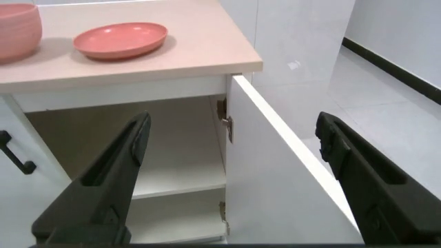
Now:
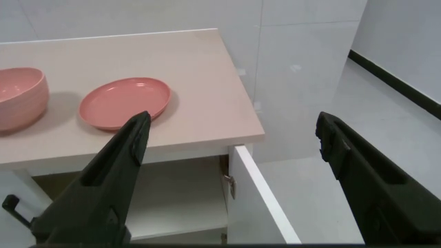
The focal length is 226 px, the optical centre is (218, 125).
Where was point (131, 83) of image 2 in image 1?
[128, 27]
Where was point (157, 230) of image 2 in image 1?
[153, 189]
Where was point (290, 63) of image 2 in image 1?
[288, 37]
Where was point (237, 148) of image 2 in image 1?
[235, 77]
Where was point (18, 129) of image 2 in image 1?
[10, 62]
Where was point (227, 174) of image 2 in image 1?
[224, 117]
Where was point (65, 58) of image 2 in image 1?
[60, 16]
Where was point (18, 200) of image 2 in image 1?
[10, 137]
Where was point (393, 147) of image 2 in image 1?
[391, 129]
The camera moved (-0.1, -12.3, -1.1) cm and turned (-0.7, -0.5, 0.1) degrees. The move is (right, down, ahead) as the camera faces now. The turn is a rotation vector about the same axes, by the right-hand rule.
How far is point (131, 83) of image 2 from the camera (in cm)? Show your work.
Match in image 1: (128, 27)
Lens distortion: small
Corrected for the turn = (128, 27) rotated by (0.7, 0.5, -0.1) degrees = (130, 24)
Disparity in y = 24 - 83 = -59 px
Pixels from centre = 24 - 125 = -101 px
Depth = (focal length · move down - pixels from centre · move ahead) / disparity = (226 · (-12.3) - (-101) · (-1.1)) / (-59) = (-2779.8 - 111.1) / (-59) = -2890.9 / (-59) = 49.0 cm
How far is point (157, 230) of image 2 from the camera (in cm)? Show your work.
Match in image 1: (153, 189)
Lens distortion: small
Corrected for the turn = (153, 189) rotated by (0.7, 0.5, -0.1) degrees = (155, 186)
Disparity in y = 186 - 230 = -44 px
Pixels from centre = 186 - 125 = 61 px
Depth = (focal length · move down - pixels from centre · move ahead) / disparity = (226 · (-12.3) - 61 · (-1.1)) / (-44) = (-2779.8 - (-67.1)) / (-44) = -2712.7 / (-44) = 61.7 cm
